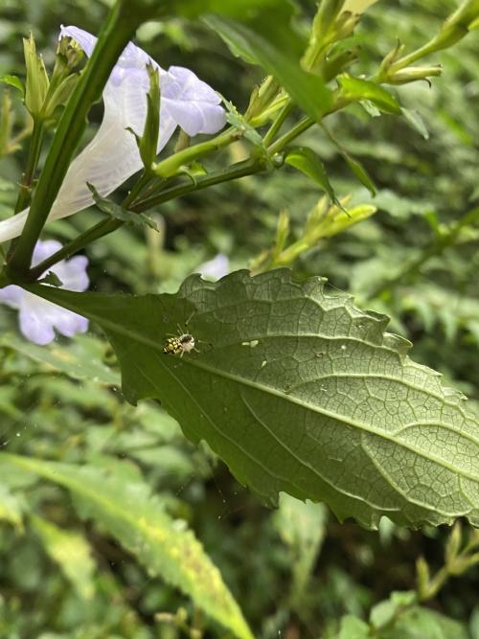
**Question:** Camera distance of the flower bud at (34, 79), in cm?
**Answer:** about 27.4 cm

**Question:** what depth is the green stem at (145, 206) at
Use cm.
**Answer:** about 26.6 cm

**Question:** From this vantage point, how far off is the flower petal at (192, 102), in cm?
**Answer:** about 27.1 cm

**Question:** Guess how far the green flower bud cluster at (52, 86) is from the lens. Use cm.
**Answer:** about 27.6 cm

